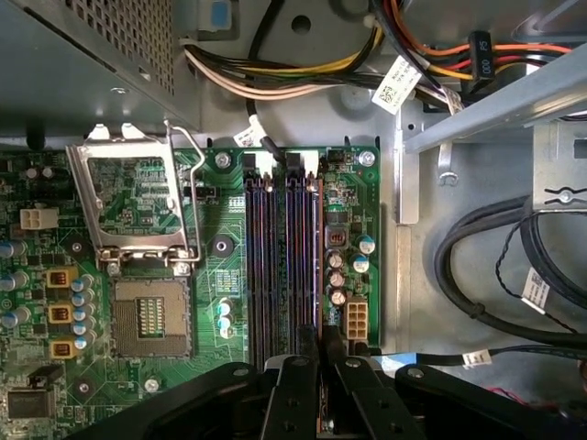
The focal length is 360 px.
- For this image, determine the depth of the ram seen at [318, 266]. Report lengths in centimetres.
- 17.4 centimetres
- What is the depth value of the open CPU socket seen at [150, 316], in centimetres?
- 18.6 centimetres
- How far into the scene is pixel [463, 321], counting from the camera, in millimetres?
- 202 millimetres
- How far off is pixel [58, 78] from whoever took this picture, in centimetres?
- 10.3 centimetres
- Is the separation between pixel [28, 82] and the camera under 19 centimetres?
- yes
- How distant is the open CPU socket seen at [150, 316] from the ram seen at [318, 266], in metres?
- 0.091 metres
